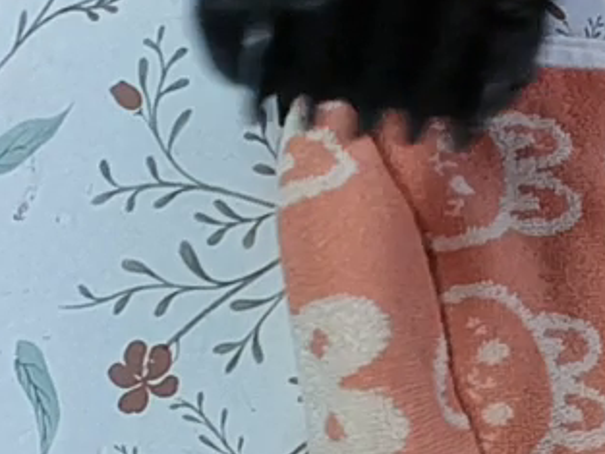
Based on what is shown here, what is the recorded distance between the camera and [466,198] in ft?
0.556

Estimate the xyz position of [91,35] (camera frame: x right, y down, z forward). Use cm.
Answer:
(-6.3, -5.7, 18.4)

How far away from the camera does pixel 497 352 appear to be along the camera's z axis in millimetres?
152

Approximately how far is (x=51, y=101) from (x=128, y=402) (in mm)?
87

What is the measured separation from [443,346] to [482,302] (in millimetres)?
18

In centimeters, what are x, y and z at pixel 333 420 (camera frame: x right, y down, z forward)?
(0.7, 4.1, 13.6)

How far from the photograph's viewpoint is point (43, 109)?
17.6 cm

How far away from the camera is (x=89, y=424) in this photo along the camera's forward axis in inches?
6.09

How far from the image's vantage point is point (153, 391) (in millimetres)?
160

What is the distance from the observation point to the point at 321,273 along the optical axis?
0.144 m

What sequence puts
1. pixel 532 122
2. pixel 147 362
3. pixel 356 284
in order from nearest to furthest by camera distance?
pixel 356 284
pixel 147 362
pixel 532 122

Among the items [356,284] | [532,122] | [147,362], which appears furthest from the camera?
[532,122]

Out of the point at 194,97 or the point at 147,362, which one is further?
the point at 194,97

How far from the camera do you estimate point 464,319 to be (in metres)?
0.156

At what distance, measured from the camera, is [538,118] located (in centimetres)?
18.4

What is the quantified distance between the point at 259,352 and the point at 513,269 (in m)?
0.069

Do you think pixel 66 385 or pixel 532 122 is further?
pixel 532 122

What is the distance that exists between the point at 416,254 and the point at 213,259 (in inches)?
2.11

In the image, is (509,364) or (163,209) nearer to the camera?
(509,364)

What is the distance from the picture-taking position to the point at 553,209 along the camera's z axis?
0.579ft

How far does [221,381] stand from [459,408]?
60 mm

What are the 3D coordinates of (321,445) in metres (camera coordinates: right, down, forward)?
(0.004, 0.047, 0.138)

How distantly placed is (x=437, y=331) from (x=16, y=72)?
0.450 feet
